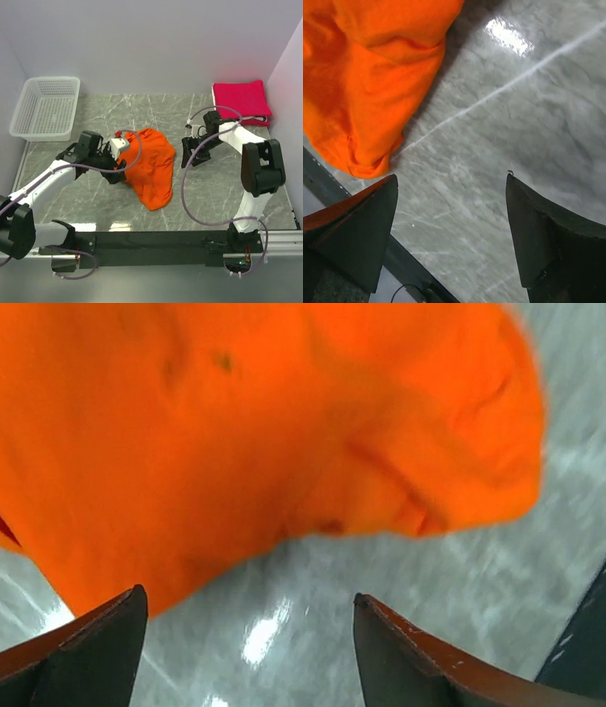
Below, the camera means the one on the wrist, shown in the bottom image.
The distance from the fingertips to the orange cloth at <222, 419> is 3.7 in.
